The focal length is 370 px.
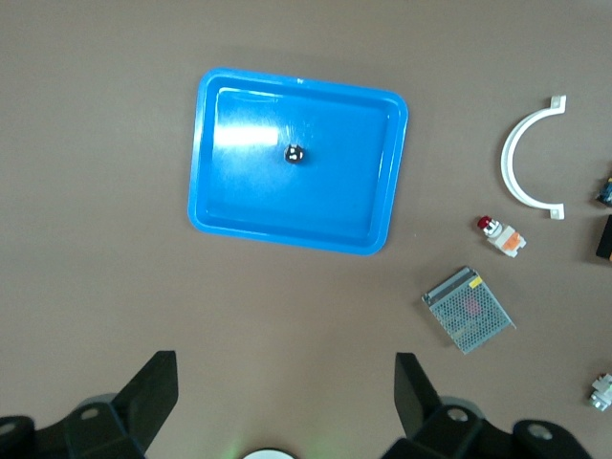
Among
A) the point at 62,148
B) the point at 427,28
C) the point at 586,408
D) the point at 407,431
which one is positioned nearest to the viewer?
the point at 407,431

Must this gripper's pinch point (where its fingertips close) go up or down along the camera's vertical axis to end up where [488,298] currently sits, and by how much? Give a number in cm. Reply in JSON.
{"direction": "down", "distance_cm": 4.8}

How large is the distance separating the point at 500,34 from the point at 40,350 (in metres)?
0.981

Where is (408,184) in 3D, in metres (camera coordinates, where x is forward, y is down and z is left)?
(0.629, -0.084, -0.169)

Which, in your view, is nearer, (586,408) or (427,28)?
(427,28)

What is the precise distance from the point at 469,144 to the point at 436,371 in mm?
413

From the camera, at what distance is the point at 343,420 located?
70.9 centimetres

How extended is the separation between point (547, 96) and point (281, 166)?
451 mm

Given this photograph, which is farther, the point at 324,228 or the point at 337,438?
the point at 337,438

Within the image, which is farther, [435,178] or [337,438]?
[337,438]

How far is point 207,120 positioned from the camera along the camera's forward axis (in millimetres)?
601

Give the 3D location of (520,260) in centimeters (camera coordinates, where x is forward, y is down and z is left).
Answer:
(64.8, 4.7, -37.3)

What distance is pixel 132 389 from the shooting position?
0.389 ft

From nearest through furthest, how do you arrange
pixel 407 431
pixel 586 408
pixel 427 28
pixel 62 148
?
pixel 407 431
pixel 427 28
pixel 62 148
pixel 586 408

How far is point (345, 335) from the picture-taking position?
67.8cm

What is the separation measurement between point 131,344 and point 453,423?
28.08 inches

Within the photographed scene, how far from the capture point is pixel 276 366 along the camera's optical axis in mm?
692

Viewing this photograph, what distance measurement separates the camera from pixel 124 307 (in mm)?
676

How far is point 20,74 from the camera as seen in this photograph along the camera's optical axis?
1.997 ft

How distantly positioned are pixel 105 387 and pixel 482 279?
2.404ft

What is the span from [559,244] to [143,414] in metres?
0.718

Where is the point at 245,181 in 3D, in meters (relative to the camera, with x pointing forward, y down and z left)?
(0.632, -0.089, 0.109)

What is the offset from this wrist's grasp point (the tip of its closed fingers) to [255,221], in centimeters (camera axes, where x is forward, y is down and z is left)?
(47.9, -8.4, 8.2)

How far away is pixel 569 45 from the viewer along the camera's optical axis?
1.923 ft

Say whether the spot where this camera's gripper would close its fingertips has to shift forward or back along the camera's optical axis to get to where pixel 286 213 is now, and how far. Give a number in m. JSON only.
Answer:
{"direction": "forward", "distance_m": 0.476}

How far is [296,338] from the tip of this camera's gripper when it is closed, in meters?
0.533

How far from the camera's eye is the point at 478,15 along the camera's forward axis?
58.1 centimetres
